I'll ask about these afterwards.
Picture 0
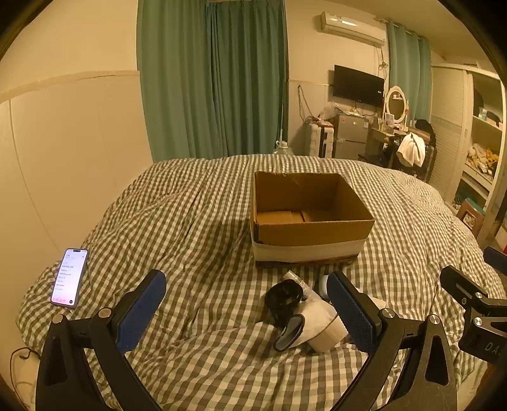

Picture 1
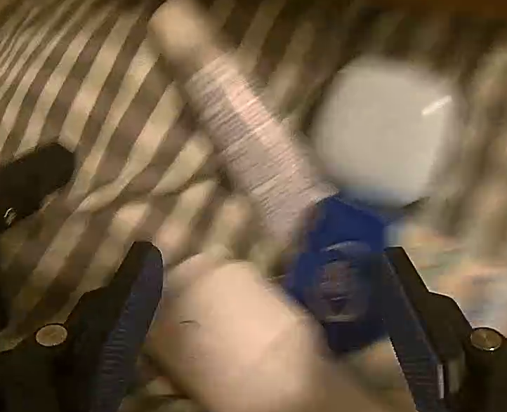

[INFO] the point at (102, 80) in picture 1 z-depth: 180 millimetres.
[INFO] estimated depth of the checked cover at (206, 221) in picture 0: 504 millimetres.
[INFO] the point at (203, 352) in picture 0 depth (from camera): 235 millimetres.
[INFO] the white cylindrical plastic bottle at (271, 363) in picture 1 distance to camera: 128 millimetres.
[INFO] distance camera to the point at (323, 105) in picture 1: 156 millimetres.
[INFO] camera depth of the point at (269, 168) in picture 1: 155 millimetres.
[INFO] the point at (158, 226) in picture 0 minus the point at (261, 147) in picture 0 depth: -1620 millimetres.
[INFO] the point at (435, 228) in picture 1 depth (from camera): 143 millimetres.
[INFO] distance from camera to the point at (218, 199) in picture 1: 163 millimetres.
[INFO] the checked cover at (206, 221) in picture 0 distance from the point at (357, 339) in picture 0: 468 millimetres.
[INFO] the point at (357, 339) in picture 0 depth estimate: 66 millimetres.
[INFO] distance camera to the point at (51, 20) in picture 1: 214 millimetres.
